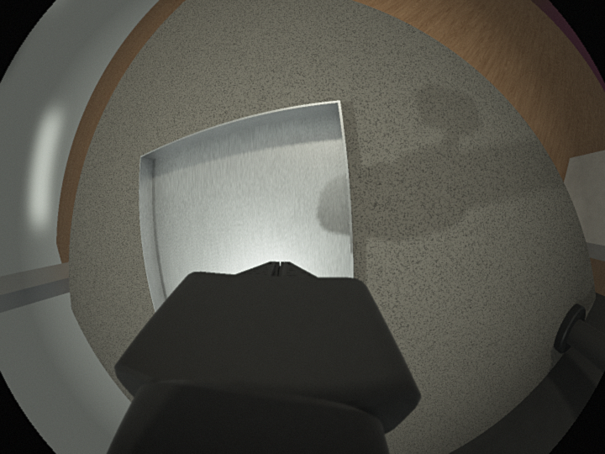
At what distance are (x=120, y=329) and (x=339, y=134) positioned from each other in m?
0.574

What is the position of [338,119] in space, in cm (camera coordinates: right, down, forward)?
(3.4, -10.2, 17.9)

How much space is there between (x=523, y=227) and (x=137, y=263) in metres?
0.538

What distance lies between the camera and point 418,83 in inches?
6.25

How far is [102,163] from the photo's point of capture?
284mm

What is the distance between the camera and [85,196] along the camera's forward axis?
0.315 m

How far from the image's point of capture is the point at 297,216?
0.639 ft

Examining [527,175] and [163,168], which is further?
[163,168]

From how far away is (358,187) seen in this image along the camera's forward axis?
183 mm

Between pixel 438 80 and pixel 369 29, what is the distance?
10.3cm

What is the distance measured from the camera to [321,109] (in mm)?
170

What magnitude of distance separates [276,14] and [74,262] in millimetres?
835

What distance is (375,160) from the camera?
178 millimetres

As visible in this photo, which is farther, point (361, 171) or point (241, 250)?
point (241, 250)

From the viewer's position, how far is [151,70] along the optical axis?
9.44 inches

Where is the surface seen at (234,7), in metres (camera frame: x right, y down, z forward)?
(-0.114, -0.371, 0.196)

